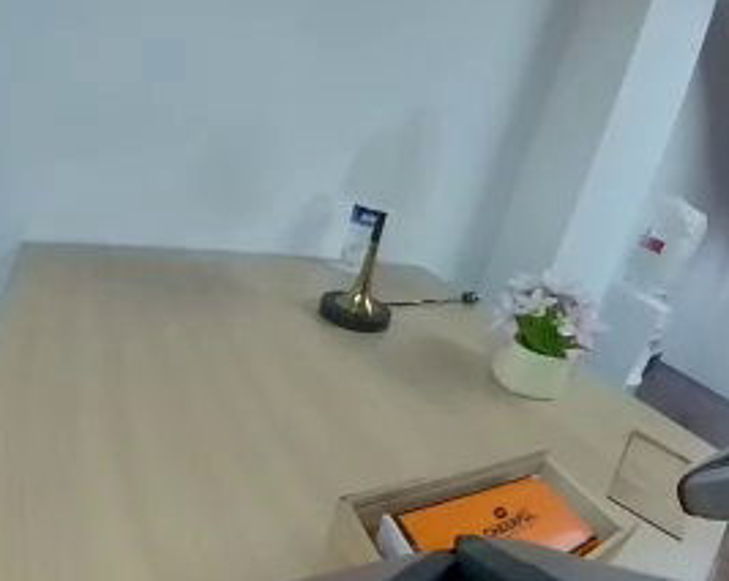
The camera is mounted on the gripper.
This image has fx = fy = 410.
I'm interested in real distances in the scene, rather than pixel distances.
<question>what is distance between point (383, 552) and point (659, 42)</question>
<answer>138.9 cm</answer>
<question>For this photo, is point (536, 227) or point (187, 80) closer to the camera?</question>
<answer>point (187, 80)</answer>
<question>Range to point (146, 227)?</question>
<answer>72.9 cm</answer>
